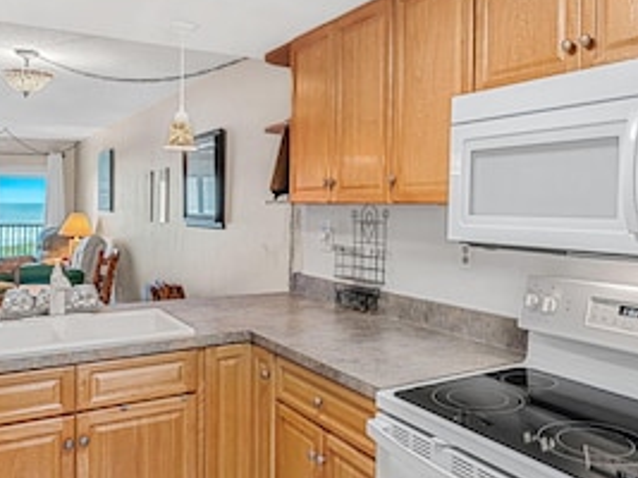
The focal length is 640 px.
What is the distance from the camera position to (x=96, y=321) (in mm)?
2784

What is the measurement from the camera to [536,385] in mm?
1737

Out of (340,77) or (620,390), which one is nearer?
(620,390)

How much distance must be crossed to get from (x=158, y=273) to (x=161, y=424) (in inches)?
151

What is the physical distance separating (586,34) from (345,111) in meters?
1.11

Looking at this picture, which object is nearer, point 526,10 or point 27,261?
point 526,10

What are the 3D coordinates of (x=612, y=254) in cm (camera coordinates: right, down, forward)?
(64, 3, 134)

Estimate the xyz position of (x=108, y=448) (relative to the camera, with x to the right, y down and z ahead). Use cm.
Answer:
(-69, 69, 223)

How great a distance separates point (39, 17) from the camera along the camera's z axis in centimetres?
253

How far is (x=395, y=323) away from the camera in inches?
98.9

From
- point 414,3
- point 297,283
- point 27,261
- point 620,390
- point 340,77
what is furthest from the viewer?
point 27,261

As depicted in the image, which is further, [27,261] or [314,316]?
[27,261]

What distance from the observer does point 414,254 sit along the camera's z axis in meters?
2.49

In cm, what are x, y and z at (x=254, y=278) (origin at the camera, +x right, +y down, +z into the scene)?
(-36, 22, 381)

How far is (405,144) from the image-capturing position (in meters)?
2.10

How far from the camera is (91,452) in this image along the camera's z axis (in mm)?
2199

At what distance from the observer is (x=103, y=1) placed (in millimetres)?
2313

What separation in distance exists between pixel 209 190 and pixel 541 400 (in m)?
3.07

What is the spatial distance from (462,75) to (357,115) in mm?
580

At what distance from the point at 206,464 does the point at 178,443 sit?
14 cm

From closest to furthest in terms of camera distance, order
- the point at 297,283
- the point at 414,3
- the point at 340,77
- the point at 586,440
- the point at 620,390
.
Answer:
the point at 586,440 < the point at 620,390 < the point at 414,3 < the point at 340,77 < the point at 297,283

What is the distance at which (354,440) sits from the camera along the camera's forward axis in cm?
184

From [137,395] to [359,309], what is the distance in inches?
37.4
